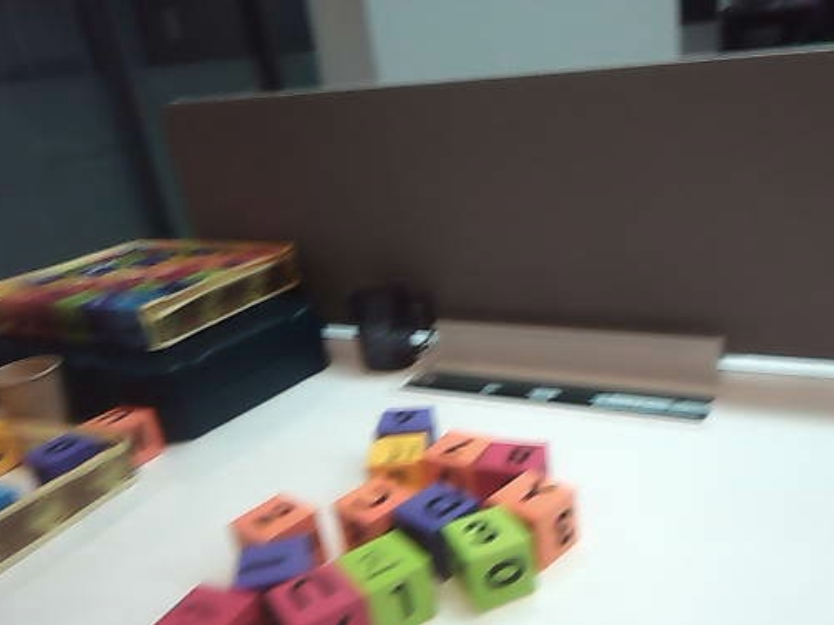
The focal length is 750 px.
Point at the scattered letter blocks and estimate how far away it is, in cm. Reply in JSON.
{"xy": [397, 542], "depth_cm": 55.5}
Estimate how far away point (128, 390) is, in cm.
82.9
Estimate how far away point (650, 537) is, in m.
0.611
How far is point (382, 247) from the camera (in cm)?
100.3
